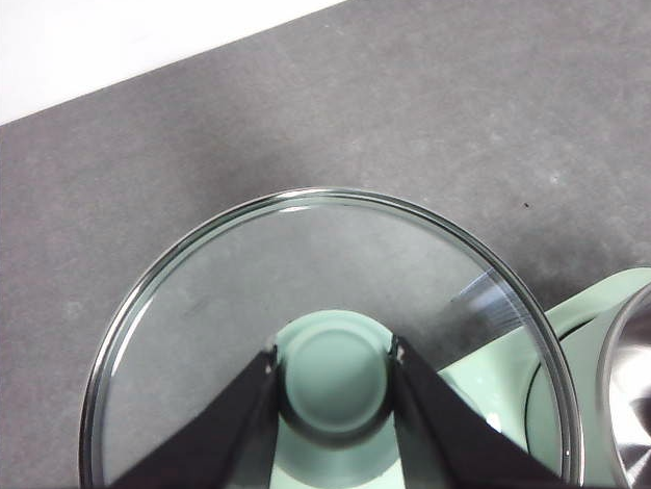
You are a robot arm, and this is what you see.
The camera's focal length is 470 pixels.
The surface at (568, 215) and the surface at (276, 54): which is further from the camera?
(A) the surface at (276, 54)
(B) the surface at (568, 215)
Answer: A
The surface at (513, 15) and the surface at (322, 320): which is further from the camera?
(A) the surface at (322, 320)
(B) the surface at (513, 15)
Answer: B
The surface at (293, 29) and the surface at (502, 217): which is further from the camera?
(A) the surface at (502, 217)
(B) the surface at (293, 29)
Answer: B
Tell me the distance from the viewpoint to the surface at (77, 84).
(A) 69.3 centimeters
(B) 43.4 centimeters
Answer: B
Tell me how far it is between the surface at (568, 215) and the surface at (322, 320).
(A) 75.2 centimeters
(B) 35.2 centimeters
Answer: B
